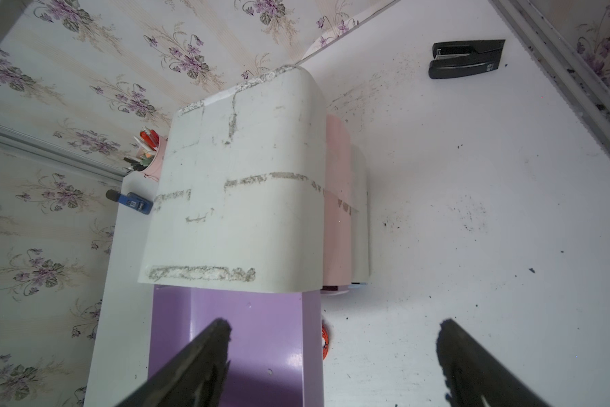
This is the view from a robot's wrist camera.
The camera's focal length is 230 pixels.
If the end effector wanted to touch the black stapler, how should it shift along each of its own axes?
The hand-frame displacement from the fingertips to the black stapler is 21 centimeters to the right, 11 centimeters up and 36 centimeters forward.
